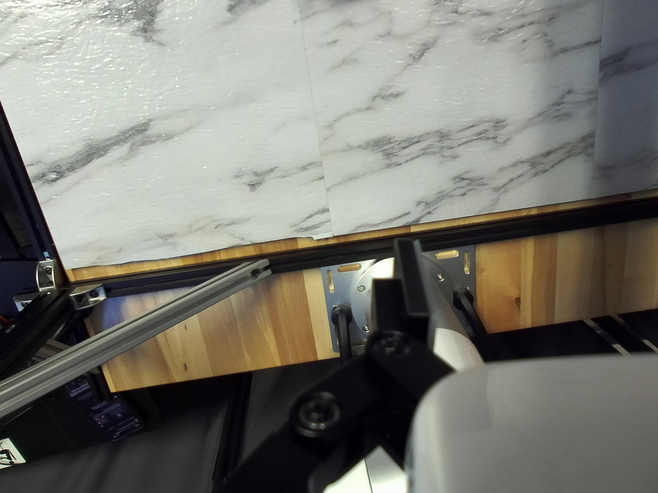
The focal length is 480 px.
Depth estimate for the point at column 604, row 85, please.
50.4 centimetres

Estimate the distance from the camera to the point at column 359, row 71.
49.2 centimetres

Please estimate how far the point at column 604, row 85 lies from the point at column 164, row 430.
100.1 centimetres

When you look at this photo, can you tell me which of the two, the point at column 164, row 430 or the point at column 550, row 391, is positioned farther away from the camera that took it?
the point at column 164, row 430

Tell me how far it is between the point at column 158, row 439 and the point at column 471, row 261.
78.3 centimetres

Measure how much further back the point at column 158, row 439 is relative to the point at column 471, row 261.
44.0 centimetres

